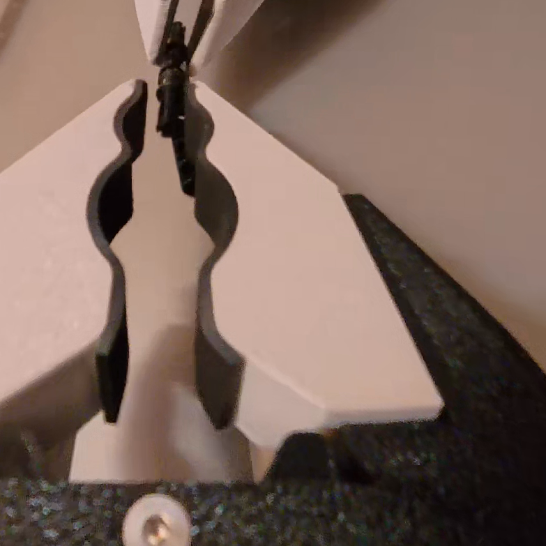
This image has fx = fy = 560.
What's the length of the vector from the spot at x=135, y=495 to the grey table located at x=398, y=57? Report lengths in centimeters. Just the number.
16.8
Am I right that the grey table located at x=398, y=57 is closer to the camera than the spot at x=80, y=245, or not? True or false?
False.
The spot at x=123, y=525 closer than 8 cm to the lens? True or false?
True.
How far from the camera would you say the spot at x=312, y=109 is? Report lengths in centimeters. Just the number.
18.6
Please determine whether the spot at x=5, y=531 is closer to the camera than the spot at x=249, y=353. True or false?
True.
quick q: the spot at x=333, y=17 under 10 cm from the cam? True or false?
False.
What's the camera's distance to the spot at x=135, y=495? Report lengths in centimeters. Just the number.
5.7
